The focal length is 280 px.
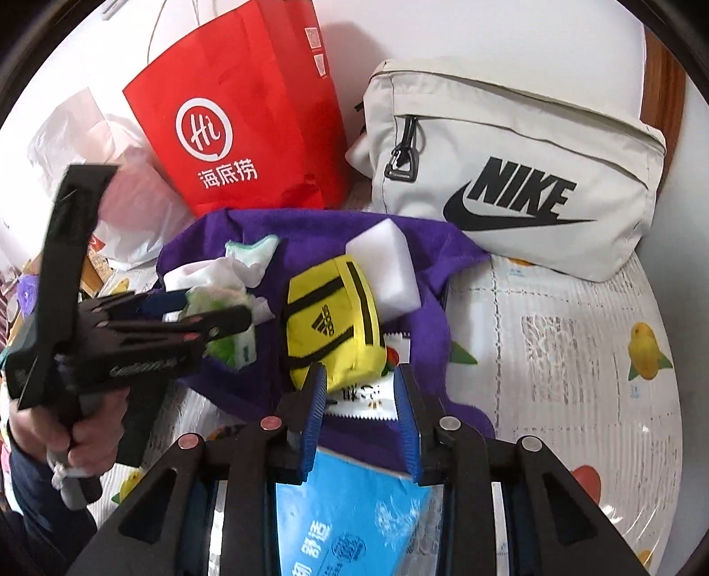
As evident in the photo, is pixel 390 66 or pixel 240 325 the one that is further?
pixel 390 66

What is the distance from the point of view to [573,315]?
0.195 metres

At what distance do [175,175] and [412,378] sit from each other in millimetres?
389

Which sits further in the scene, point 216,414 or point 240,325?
point 216,414

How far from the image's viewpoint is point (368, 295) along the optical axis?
0.194 meters

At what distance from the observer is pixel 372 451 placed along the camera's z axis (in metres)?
0.138

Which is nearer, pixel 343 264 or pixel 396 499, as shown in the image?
pixel 396 499

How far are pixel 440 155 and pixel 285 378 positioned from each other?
22.3cm

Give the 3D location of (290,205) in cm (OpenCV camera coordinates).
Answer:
(-7.4, -9.7, 30.6)

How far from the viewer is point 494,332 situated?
203 millimetres

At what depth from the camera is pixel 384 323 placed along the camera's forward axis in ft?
0.713

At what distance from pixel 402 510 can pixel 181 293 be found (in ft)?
0.721

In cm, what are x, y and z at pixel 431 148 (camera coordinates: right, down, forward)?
(6.6, -12.2, 21.2)

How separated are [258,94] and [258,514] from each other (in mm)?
286

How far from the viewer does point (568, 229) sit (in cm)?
18.5

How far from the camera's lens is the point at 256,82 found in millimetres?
189

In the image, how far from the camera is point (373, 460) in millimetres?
127
